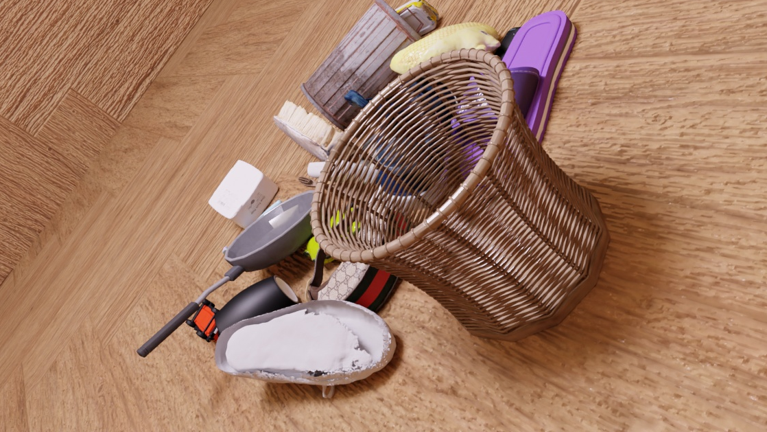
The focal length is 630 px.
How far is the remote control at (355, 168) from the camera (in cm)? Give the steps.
Edges: (307, 166), (378, 173)
Physical size across the line of sight ≈ 10.8 cm
Apparent size = √((378 − 307)² + (173 − 166)²) = 71 px
Depth = focal length × physical size / apparent size = 630 × 10.8 / 71 = 95.8 cm
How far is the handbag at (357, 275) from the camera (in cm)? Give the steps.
Edges: (305, 250), (393, 292)
Physical size across the line of sight ≈ 12.5 cm
Apparent size = √((393 − 305)² + (292 − 250)²) = 98 px
Depth = focal length × physical size / apparent size = 630 × 12.5 / 98 = 80.4 cm
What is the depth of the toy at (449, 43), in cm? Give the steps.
Edges: (390, 62), (498, 35)
Physical size across the line of sight ≈ 16.0 cm
Apparent size = √((498 − 390)² + (62 − 35)²) = 111 px
Depth = focal length × physical size / apparent size = 630 × 16.0 / 111 = 90.8 cm
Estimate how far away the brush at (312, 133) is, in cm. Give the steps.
Edges: (279, 109), (334, 146)
Physical size across the line of sight ≈ 11.5 cm
Apparent size = √((334 − 279)² + (146 − 109)²) = 66 px
Depth = focal length × physical size / apparent size = 630 × 11.5 / 66 = 109.8 cm
